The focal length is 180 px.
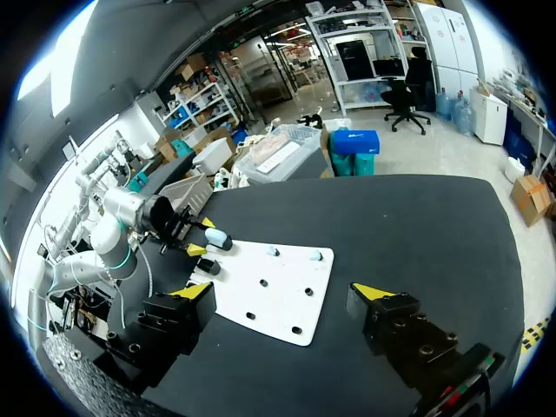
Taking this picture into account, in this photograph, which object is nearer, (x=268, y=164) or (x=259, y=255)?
(x=259, y=255)

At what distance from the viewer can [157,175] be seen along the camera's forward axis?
1560 millimetres

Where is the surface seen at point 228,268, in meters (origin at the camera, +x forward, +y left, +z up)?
(0.348, 0.108, -0.100)

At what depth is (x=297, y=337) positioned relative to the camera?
0.21 meters

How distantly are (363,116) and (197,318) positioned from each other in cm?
299.3

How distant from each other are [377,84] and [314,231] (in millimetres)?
2996

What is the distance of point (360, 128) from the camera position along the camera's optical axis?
206.2 cm

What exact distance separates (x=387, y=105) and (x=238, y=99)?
8.571 feet

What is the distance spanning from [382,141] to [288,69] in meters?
4.16

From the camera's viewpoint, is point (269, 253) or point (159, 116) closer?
point (269, 253)

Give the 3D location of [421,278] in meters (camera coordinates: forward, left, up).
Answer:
(0.197, -0.202, -0.087)

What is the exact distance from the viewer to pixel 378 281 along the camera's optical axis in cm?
22.7

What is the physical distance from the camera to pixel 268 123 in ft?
11.80

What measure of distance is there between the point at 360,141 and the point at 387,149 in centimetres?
76.9

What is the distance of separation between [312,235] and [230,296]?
0.19 metres

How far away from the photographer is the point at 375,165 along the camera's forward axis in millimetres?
1496

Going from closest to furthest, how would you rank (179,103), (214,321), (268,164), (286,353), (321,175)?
(286,353) < (214,321) < (268,164) < (321,175) < (179,103)

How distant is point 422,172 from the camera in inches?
47.64

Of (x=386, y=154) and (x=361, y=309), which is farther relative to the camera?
(x=386, y=154)

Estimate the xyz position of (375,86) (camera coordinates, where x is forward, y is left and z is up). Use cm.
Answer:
(201.0, -145.0, 203.6)

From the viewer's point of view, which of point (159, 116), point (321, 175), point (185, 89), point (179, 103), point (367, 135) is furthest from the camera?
point (159, 116)

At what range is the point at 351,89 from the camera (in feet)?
7.38

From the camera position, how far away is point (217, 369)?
0.21 meters
